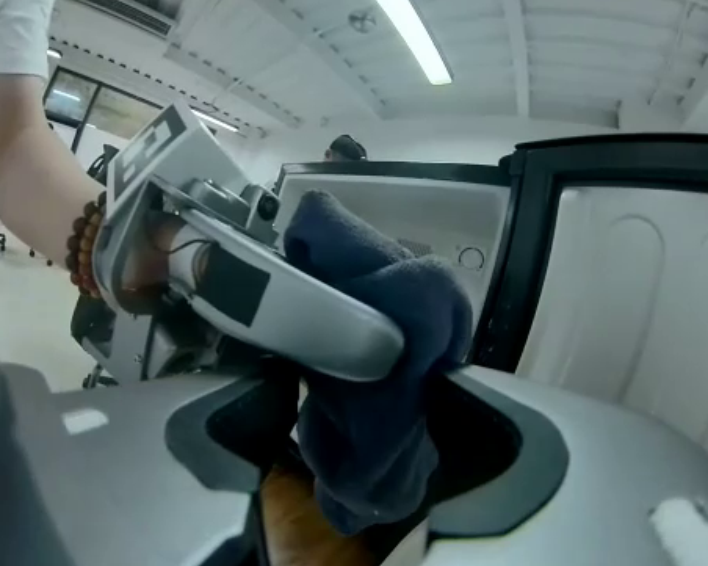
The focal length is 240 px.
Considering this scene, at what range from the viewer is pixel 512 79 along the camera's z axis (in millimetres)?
1347

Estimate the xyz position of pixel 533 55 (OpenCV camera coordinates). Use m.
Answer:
(1.414, -1.715, 1.026)

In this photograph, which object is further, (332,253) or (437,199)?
(437,199)

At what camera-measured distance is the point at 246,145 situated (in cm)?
455.2

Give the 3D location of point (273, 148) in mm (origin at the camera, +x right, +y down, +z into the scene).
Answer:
(-1634, -2611, 4066)

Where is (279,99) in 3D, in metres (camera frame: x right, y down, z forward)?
(-1.213, -2.818, 2.942)

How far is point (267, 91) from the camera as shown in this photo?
2.770 m

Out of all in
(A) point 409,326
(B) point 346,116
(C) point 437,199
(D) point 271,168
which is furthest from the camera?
(D) point 271,168

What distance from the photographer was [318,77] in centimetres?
222.9

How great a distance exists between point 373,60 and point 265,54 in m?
1.336

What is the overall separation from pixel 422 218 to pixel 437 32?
205.5 cm

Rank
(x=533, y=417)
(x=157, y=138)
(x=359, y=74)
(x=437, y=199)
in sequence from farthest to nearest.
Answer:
(x=359, y=74) → (x=437, y=199) → (x=157, y=138) → (x=533, y=417)

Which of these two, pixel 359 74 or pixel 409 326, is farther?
pixel 359 74

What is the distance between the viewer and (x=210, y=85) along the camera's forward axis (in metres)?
2.443

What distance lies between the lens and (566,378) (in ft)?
0.372

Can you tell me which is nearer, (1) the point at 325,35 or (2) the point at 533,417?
(2) the point at 533,417

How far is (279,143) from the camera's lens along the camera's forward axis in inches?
156.41

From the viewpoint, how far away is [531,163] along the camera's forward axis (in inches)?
5.03

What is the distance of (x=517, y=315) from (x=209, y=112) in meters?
5.328

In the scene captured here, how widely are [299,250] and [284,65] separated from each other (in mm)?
3369

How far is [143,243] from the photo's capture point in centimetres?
10.3

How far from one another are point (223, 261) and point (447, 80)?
6.932 ft
